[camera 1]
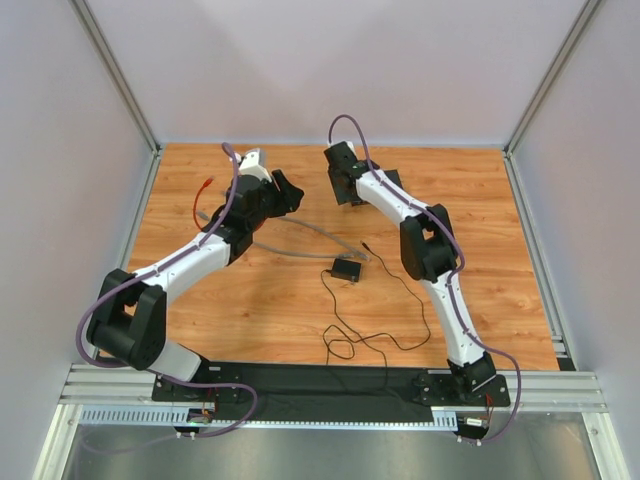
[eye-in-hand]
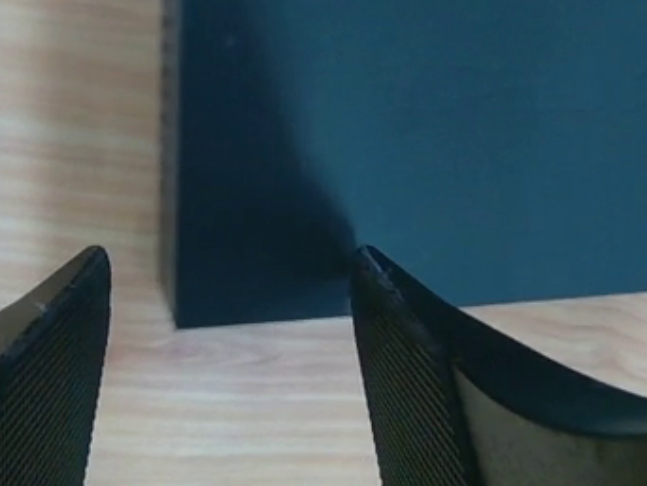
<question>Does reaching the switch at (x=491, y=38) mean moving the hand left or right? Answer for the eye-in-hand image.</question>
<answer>right</answer>
